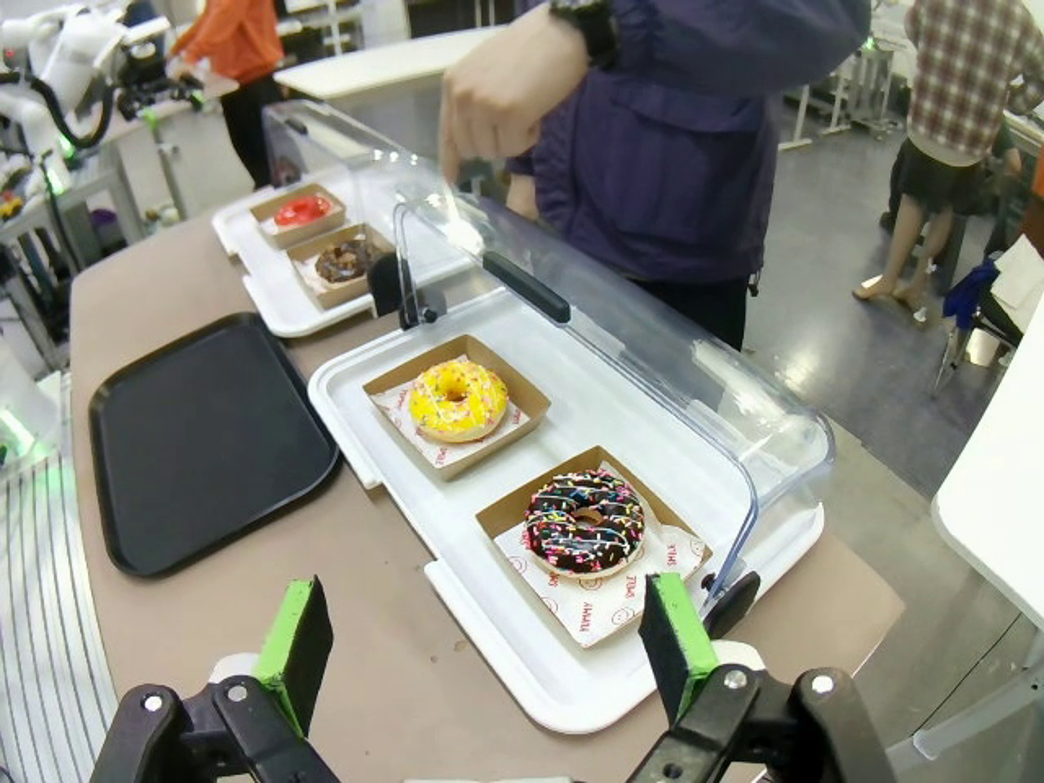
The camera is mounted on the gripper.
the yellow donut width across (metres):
0.091
